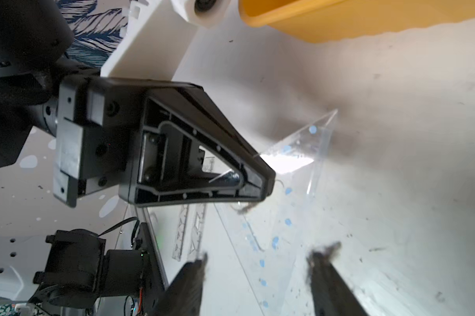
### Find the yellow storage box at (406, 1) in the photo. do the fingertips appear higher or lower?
lower

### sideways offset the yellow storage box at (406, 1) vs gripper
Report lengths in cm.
7.2 centimetres to the right

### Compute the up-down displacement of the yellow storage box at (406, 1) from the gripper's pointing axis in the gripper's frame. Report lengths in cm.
8.1 centimetres up

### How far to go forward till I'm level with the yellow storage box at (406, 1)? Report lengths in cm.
7.5 centimetres

